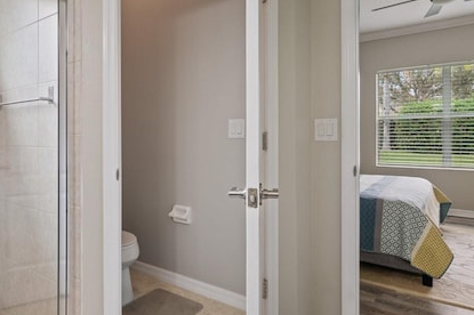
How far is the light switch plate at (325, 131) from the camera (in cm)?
181.2
